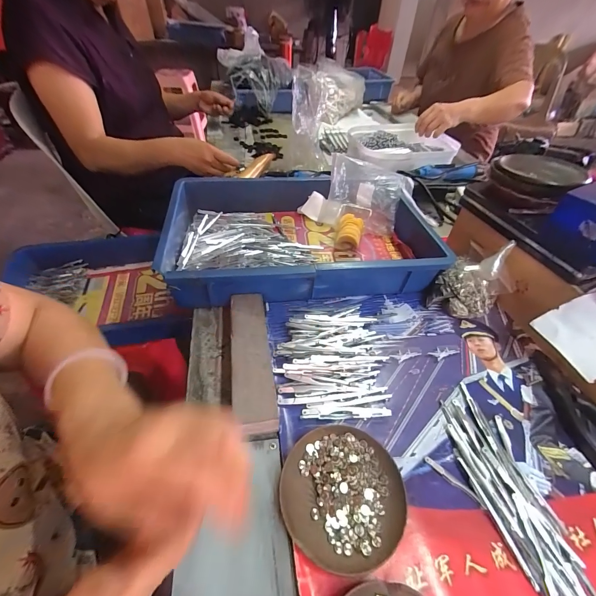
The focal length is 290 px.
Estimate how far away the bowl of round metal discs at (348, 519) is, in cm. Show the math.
Opposite edges: (342, 424), (342, 577)
True size ≈ 14.6 cm
Size in the image = 577 - 424 = 153 px
Depth = focal length * true size / size in the image = 290 * 14.6 / 153 = 27.7 cm
